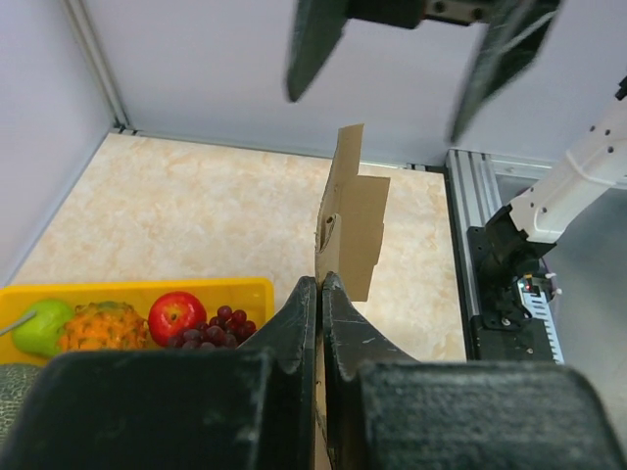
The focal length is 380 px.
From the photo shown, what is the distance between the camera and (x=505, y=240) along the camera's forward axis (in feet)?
1.777

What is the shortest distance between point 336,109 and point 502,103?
12.57 inches

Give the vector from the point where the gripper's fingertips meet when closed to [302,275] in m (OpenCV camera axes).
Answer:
(-0.028, 0.046, 0.481)

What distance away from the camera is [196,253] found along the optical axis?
640mm

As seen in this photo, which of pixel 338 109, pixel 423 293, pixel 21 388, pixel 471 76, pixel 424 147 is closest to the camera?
pixel 471 76

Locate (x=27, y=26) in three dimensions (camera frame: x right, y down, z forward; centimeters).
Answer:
(-44.1, -31.7, 57.6)

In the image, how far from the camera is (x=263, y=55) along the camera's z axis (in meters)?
0.701

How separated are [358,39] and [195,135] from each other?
1.339ft

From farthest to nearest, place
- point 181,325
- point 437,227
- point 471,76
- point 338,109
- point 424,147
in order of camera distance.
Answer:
point 424,147
point 338,109
point 437,227
point 181,325
point 471,76

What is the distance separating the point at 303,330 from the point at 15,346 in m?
0.564

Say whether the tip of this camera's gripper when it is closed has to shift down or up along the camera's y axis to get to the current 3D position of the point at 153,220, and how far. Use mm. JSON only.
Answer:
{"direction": "up", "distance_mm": 45}

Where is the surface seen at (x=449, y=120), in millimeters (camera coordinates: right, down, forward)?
(265, -233, 773)

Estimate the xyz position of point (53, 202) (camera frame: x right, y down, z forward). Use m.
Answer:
(-0.470, -0.059, 0.672)

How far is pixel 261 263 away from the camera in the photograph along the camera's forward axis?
25.10 inches

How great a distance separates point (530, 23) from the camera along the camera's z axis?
0.525 feet

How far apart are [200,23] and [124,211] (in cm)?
35.9

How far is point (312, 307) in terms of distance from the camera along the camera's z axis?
10.8cm

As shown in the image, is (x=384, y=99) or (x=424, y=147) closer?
(x=384, y=99)

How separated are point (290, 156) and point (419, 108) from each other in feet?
0.905

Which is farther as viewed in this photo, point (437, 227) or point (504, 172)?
point (504, 172)

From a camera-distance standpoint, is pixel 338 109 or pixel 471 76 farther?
pixel 338 109

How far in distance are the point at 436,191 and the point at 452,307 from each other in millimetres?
255

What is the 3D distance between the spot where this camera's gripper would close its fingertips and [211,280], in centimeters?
42.6

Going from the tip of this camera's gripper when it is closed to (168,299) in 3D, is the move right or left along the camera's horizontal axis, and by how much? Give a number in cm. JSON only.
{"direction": "left", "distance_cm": 20.2}

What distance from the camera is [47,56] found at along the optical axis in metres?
0.621

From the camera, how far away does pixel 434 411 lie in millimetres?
31

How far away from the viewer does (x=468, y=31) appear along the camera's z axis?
0.629m
